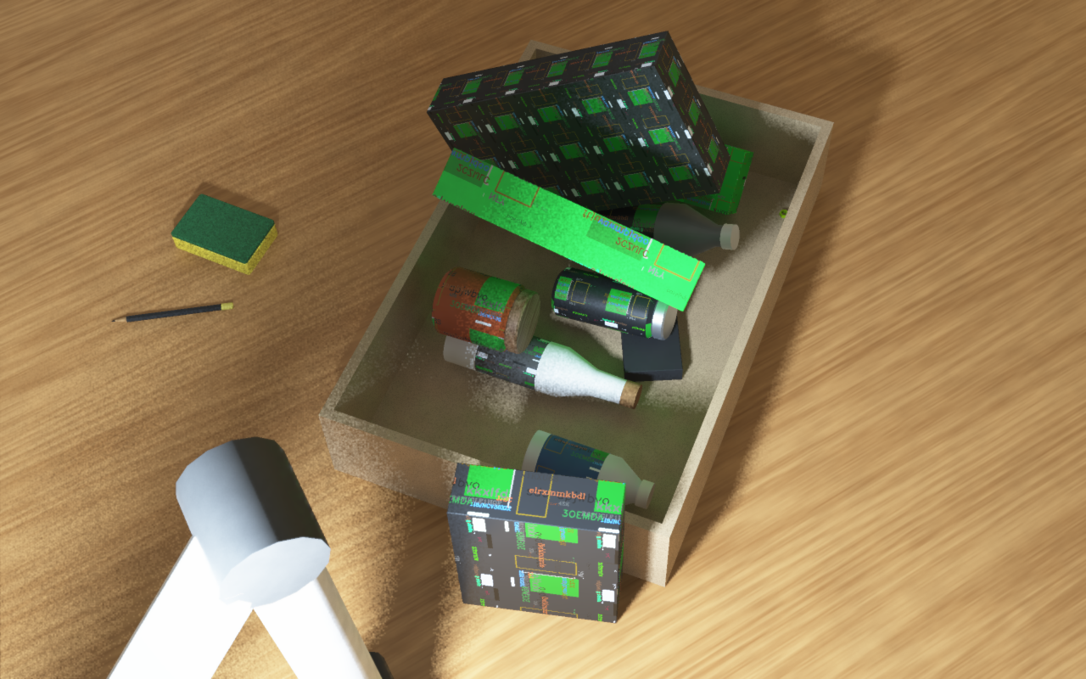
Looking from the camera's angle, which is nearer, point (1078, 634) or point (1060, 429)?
point (1078, 634)

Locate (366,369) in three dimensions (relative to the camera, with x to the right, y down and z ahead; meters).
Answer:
(-0.197, 0.034, 1.668)

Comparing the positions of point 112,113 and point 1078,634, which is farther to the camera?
point 112,113

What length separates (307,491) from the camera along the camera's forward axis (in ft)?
5.54

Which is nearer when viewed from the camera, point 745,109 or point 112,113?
point 745,109

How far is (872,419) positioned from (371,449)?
1.892ft

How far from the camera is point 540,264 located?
1853 millimetres

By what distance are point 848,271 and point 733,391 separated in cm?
27.9

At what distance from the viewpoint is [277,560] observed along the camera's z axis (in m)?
1.02

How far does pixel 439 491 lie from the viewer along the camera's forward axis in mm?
1639

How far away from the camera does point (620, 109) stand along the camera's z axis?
1.64m

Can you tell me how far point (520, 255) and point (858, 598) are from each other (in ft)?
1.95

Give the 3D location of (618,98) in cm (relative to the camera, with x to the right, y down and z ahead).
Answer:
(8.2, -26.3, 162.5)

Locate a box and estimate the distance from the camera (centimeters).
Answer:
[538, 541], 145.2 centimeters

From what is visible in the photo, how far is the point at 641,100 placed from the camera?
1.62 m

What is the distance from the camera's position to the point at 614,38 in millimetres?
2070

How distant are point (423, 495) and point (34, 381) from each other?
1.657ft

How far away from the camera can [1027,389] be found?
1.74 m
